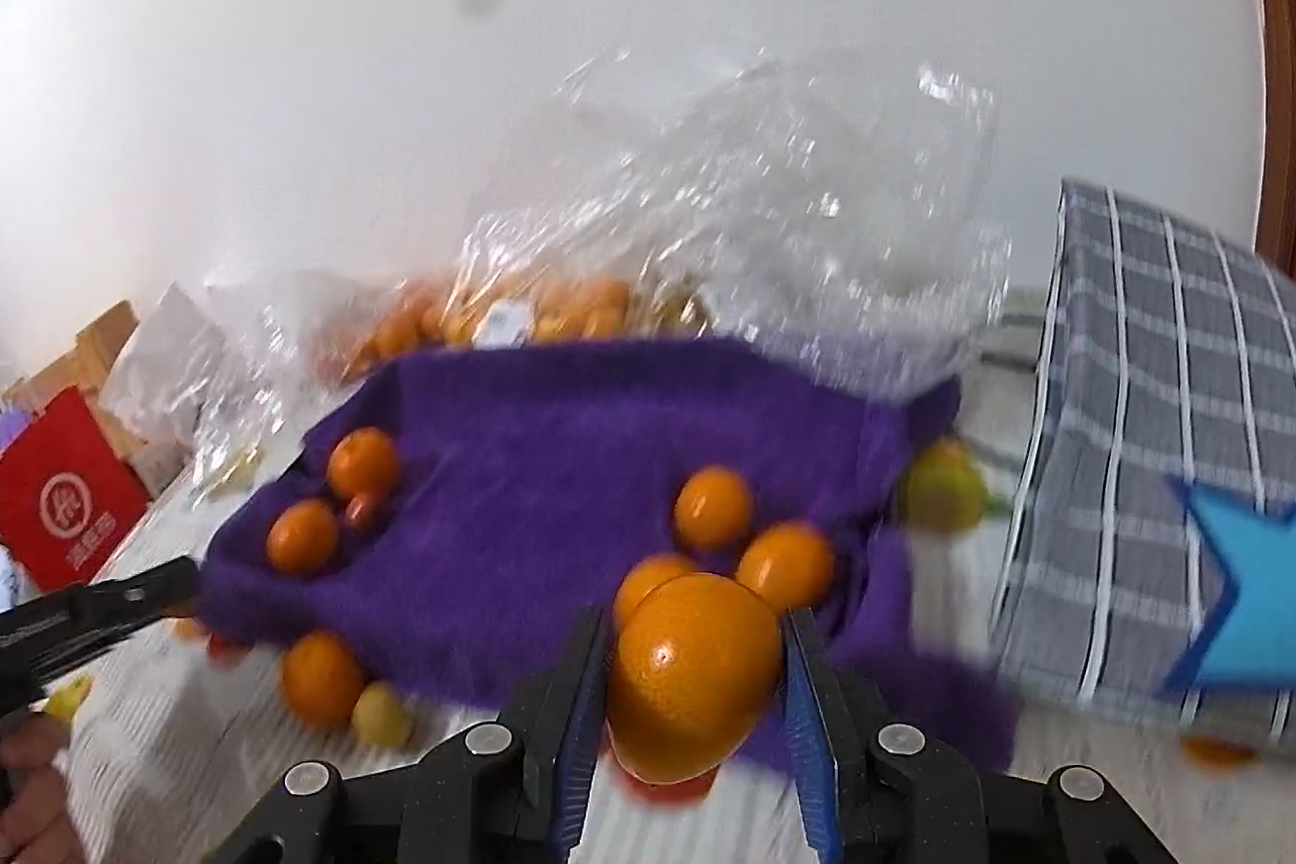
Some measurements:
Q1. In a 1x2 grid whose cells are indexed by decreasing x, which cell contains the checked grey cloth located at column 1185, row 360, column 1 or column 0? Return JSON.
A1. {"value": "column 0"}

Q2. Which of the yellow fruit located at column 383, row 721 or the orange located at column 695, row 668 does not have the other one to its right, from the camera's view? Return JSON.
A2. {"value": "the orange"}

